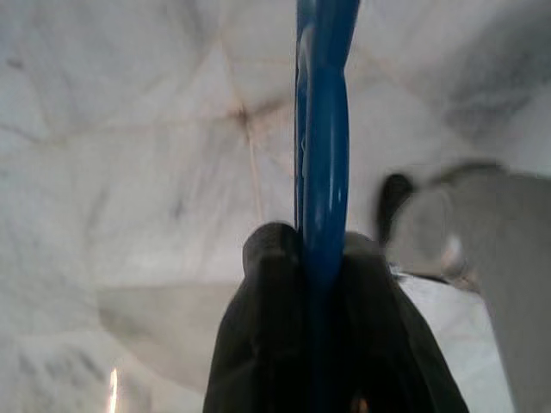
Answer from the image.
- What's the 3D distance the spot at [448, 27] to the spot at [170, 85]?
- Roughly 48.9 cm in a straight line.
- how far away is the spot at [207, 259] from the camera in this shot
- The spot at [207, 259] sits about 68.7 cm away.
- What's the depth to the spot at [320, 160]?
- It's roughly 6.7 cm from the lens.
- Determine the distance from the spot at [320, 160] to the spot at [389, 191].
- The distance is about 57.3 cm.
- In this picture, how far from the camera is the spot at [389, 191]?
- Somewhere near 60.9 cm.
